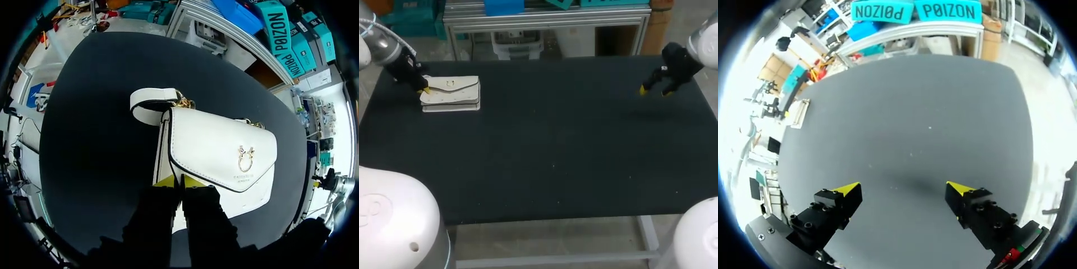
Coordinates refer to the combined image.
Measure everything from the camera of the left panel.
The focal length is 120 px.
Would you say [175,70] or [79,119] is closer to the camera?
[79,119]

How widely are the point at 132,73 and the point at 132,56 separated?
0.121ft

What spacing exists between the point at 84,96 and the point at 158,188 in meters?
0.156

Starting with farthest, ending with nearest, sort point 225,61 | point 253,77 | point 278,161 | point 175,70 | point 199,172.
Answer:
point 253,77 > point 278,161 > point 225,61 > point 175,70 > point 199,172

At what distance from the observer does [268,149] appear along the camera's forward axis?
0.158m

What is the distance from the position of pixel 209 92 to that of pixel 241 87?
9.7cm

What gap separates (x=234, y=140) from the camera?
0.455 ft

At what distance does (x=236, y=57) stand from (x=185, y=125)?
3.829 feet

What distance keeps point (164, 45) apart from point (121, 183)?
0.233m

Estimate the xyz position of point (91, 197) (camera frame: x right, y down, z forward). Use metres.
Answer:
(-0.118, 0.087, 0.109)

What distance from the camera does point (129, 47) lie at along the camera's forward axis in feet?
0.489

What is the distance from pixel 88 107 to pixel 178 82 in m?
0.137

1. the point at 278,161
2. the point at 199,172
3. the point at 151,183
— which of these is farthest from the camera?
the point at 278,161

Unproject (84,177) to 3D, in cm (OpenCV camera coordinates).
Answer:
(-12.5, 5.8, 11.0)

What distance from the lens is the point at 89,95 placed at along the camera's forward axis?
0.124 metres

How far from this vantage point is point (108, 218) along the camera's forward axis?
0.365 feet

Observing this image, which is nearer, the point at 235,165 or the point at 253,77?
the point at 235,165

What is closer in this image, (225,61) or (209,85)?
(209,85)

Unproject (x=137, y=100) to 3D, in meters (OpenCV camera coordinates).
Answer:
(-0.051, -0.040, 0.135)

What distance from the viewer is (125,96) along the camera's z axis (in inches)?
5.59

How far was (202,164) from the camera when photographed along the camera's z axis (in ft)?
0.381

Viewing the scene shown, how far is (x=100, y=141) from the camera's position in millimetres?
125

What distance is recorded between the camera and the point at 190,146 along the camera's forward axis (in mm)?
114
